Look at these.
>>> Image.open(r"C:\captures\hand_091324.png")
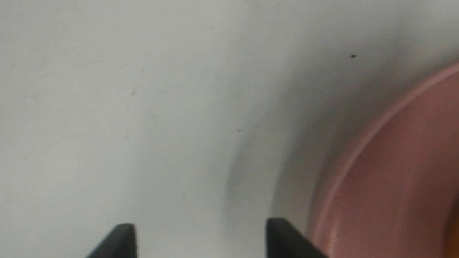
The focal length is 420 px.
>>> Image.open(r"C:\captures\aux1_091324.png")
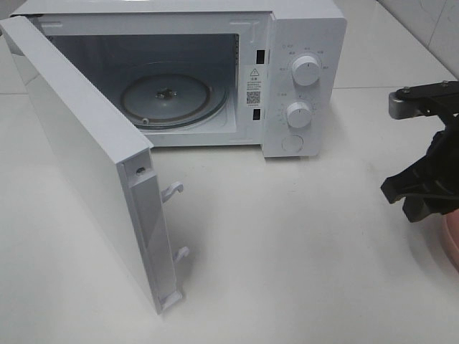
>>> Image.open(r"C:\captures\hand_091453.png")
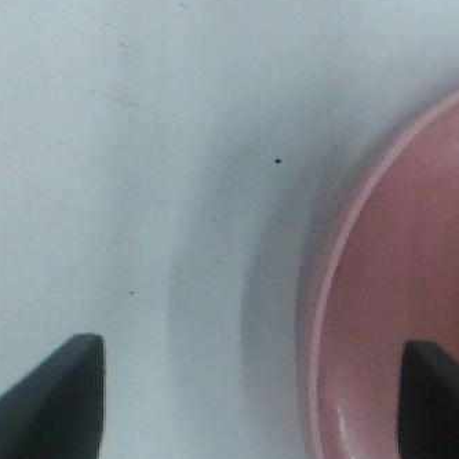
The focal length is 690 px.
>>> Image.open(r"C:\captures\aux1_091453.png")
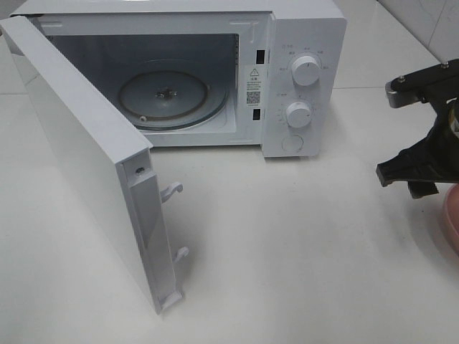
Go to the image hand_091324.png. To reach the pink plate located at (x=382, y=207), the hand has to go right.
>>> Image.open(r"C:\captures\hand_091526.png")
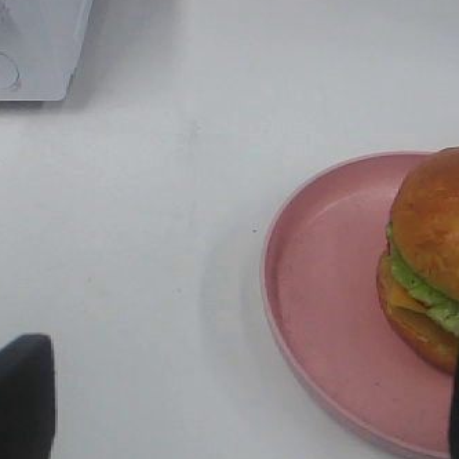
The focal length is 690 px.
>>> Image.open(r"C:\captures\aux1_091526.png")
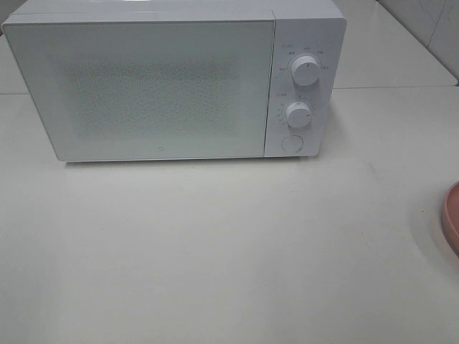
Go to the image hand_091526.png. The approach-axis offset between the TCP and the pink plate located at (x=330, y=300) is 10 inches.
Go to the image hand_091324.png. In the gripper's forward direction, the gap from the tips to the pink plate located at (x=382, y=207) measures 3 inches.
